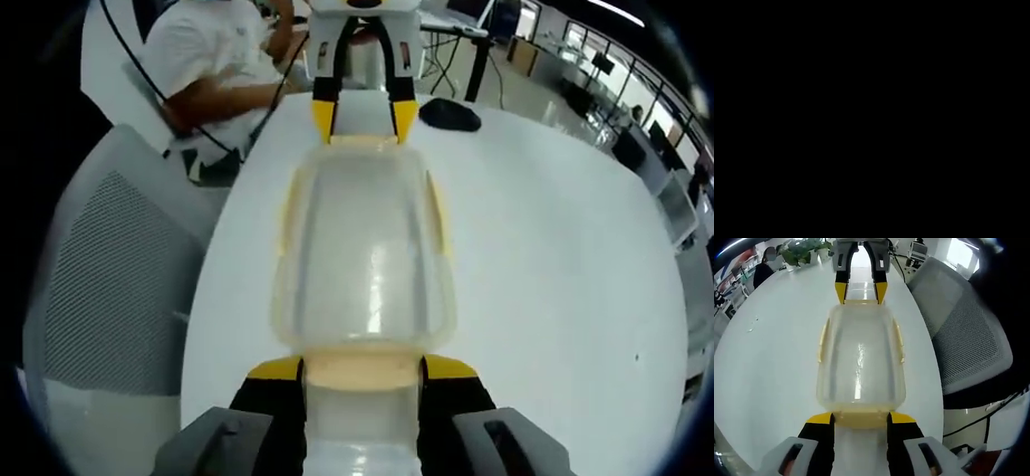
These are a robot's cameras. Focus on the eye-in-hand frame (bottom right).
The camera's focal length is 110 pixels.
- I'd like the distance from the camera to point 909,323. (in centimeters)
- 26.8 cm
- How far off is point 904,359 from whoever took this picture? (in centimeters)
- 21.8 cm
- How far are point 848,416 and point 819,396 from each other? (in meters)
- 0.083 m
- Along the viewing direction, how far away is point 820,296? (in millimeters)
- 302 mm
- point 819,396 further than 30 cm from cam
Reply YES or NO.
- NO
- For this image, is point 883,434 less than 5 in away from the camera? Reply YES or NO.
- NO
